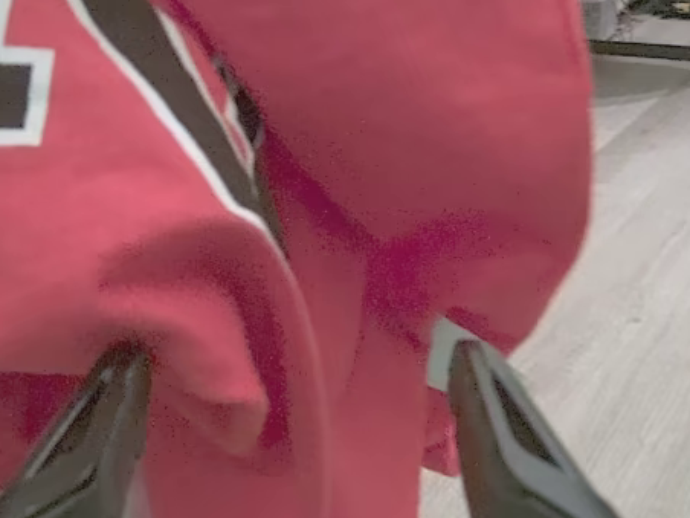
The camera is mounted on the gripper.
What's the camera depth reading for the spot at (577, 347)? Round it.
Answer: About 42 in.
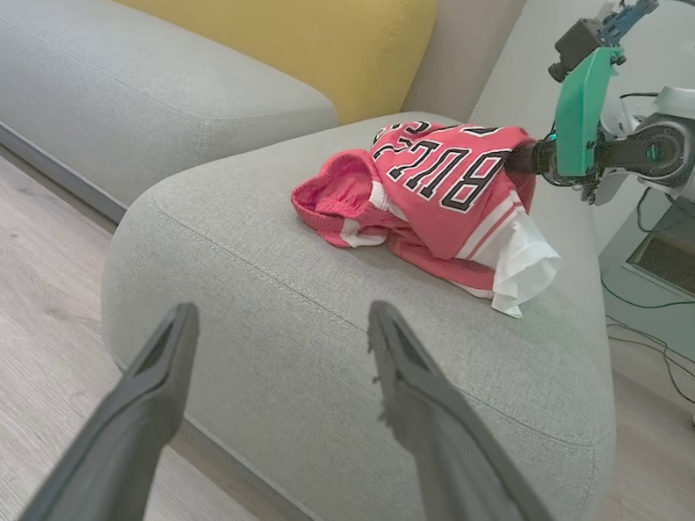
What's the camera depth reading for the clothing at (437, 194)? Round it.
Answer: About 15 in.
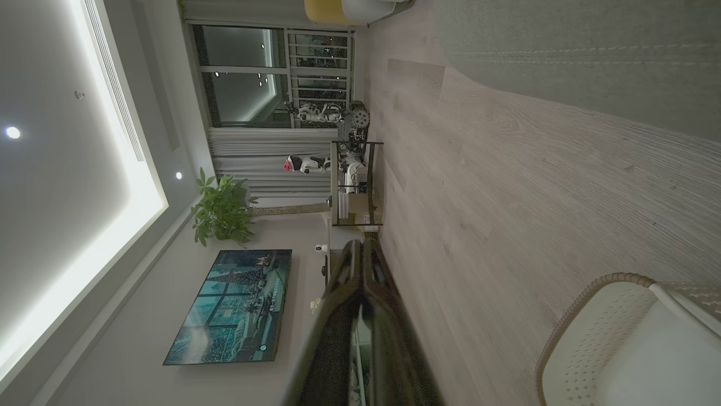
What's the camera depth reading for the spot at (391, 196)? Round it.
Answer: About 85 in.
